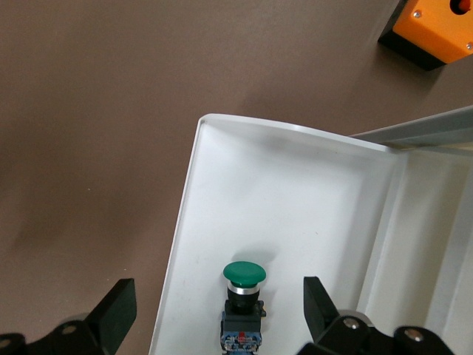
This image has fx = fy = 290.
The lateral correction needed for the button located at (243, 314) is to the right.
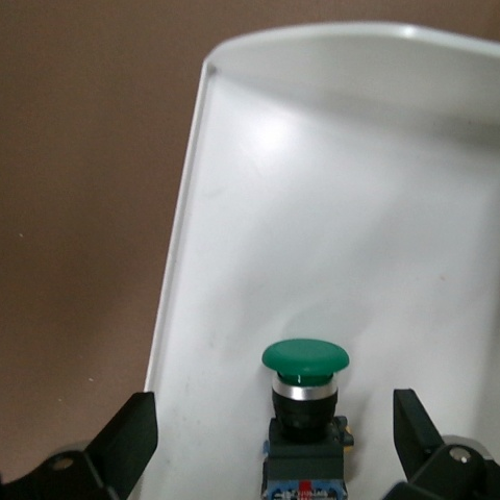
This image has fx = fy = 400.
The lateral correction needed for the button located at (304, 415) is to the right.
